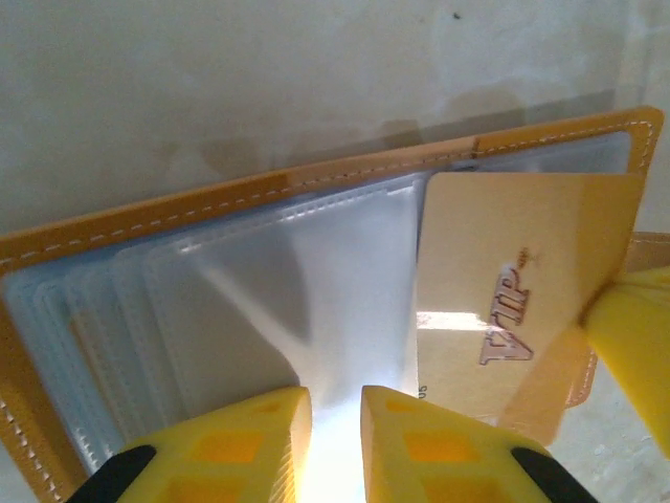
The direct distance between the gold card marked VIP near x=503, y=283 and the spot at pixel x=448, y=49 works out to 5.5 centimetres.
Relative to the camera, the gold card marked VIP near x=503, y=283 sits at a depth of 10.0 centimetres.
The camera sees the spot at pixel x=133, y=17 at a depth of 6.2 centimetres.
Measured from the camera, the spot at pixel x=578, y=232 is 9.8 centimetres away.
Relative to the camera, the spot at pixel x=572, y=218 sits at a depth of 9.6 centimetres.
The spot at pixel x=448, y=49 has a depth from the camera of 8.5 centimetres.
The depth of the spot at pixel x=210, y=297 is 7.9 centimetres.
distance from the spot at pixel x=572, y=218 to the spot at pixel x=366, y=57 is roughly 6.1 centimetres
